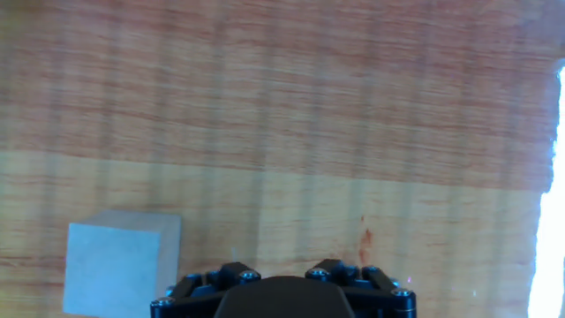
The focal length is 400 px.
The distance separating the surface at [347, 195] and the surface at [259, 102] is roughly 10.3 cm.
The surface at [437, 207] sits 32.7 cm from the camera.
The camera sees the surface at [189, 220] at a depth of 31.9 cm.
The surface at [347, 195] is at a depth of 32.3 cm.
The photo places the surface at [472, 46] at a depth of 32.3 cm.
The surface at [259, 102] appears at a camera distance of 31.7 cm.
The surface at [383, 206] appears at a camera distance of 32.5 cm.
The real-world distance between the surface at [383, 206] and the surface at [472, 46] is approximately 14.7 cm.
